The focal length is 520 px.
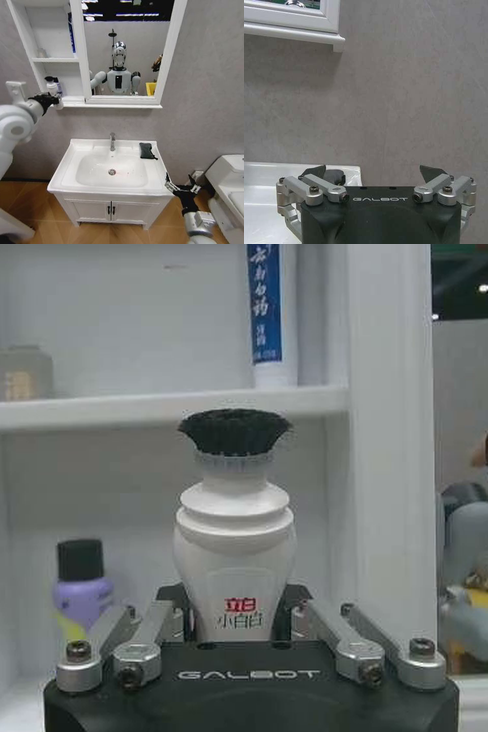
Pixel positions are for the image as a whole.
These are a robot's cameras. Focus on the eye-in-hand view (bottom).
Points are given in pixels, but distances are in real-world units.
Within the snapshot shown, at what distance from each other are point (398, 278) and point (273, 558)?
208 millimetres

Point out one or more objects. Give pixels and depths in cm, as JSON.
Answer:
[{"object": "facial cleanser", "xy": [235, 545], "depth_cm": 17.5}, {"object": "purple shampoo bottle", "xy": [82, 590], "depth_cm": 35.6}, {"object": "small jar", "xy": [23, 372], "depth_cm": 33.9}, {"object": "toothpaste tube", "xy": [269, 265], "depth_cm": 36.3}]

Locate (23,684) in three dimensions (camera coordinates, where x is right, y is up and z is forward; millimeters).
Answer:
(-178, -159, 401)

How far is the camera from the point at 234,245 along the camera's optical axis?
15.35 inches

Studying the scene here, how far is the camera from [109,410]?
313 mm

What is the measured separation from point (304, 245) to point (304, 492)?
188 millimetres

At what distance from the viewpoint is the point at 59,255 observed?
1.260 ft

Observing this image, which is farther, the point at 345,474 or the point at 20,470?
the point at 20,470

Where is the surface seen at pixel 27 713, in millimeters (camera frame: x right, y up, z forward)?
(-157, -163, 361)

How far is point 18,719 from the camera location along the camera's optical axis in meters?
0.352

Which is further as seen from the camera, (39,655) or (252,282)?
(39,655)

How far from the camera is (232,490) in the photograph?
0.584 feet

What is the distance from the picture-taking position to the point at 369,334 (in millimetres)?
305

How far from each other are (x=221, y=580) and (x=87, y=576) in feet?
0.689

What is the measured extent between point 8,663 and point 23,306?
285 millimetres

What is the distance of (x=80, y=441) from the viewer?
0.408 meters

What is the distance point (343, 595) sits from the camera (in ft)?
1.258

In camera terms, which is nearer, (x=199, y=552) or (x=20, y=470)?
(x=199, y=552)
